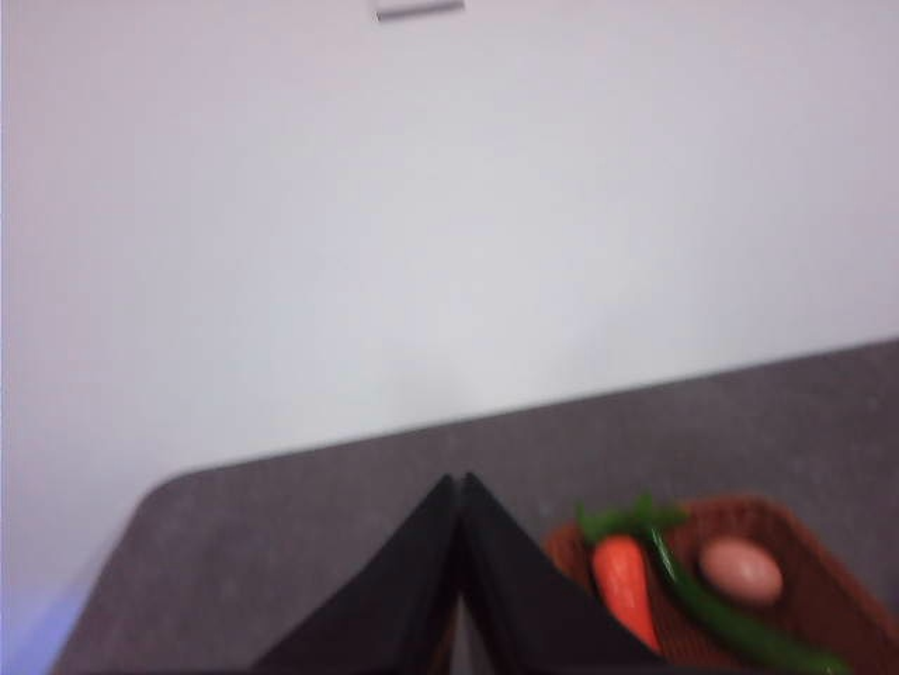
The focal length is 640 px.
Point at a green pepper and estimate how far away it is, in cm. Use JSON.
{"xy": [731, 625], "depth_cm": 44.4}
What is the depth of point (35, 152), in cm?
63.8
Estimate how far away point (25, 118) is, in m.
0.626
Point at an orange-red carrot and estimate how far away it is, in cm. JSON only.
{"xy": [621, 582], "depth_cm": 45.7}
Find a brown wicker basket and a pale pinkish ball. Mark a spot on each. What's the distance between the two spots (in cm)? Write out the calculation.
Brown wicker basket: at (815, 564), depth ≈ 45.6 cm
Pale pinkish ball: at (740, 570), depth ≈ 47.2 cm
Offset in the image plane ≈ 4.7 cm
Depth offset = 47.2 - 45.6 = 1.6 cm
Distance = sqrt(offset in the image plane^2 + depth offset^2) = sqrt(4.7^2 + 1.6^2) = 5.0 cm
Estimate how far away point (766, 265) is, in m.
0.799
